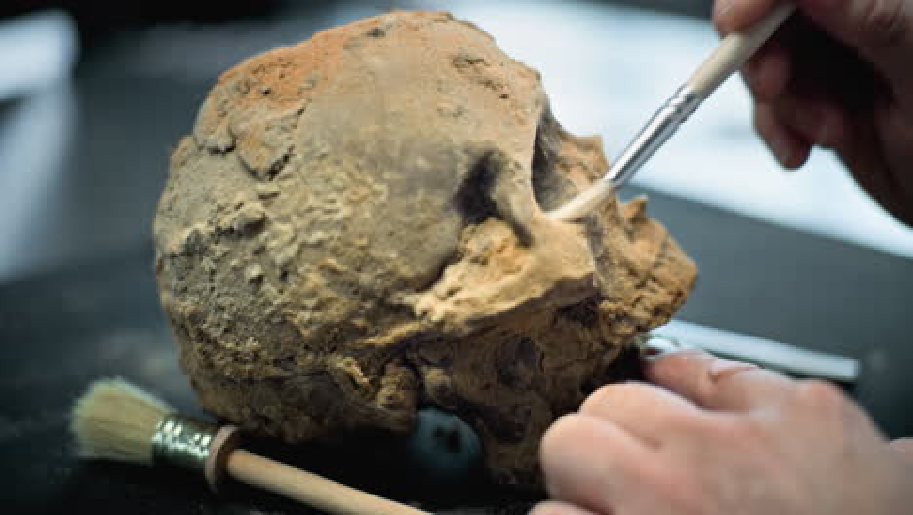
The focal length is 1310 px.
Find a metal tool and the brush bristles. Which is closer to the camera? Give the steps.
Metal tool: at (755, 352), depth: about 55.0 cm
Brush bristles: at (118, 422), depth: about 47.4 cm
Depths: 47.4 < 55.0
Closer to the camera: brush bristles
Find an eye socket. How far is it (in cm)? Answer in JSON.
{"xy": [549, 166], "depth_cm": 43.5}
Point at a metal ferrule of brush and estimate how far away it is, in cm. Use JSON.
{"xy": [654, 135], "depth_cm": 41.9}
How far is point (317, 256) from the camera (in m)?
0.407
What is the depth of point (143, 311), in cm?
59.6
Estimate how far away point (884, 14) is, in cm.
46.3
